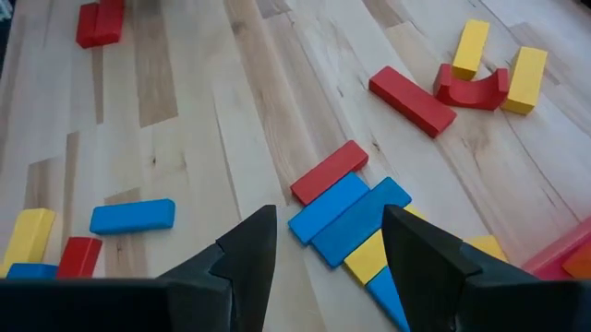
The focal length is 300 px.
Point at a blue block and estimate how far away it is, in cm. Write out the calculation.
Pixel: (329, 206)
Edges: (295, 234), (360, 179)
Span in the image = sqrt((360 - 295)^2 + (234 - 179)^2) = 85 px
Actual span ≈ 7.6 cm
Distance = focal length * actual span / span in the image = 300 * 7.6 / 85 = 26.8 cm
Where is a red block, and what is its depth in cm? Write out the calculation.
Pixel: (347, 160)
Edges: (298, 197), (361, 149)
Span in the image = sqrt((361 - 298)^2 + (197 - 149)^2) = 79 px
Actual span ≈ 7.5 cm
Distance = focal length * actual span / span in the image = 300 * 7.5 / 79 = 28.5 cm
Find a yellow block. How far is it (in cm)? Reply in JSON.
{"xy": [520, 104], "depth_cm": 28.7}
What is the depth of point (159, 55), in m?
0.391
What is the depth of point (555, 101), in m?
0.299
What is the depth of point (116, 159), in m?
0.326
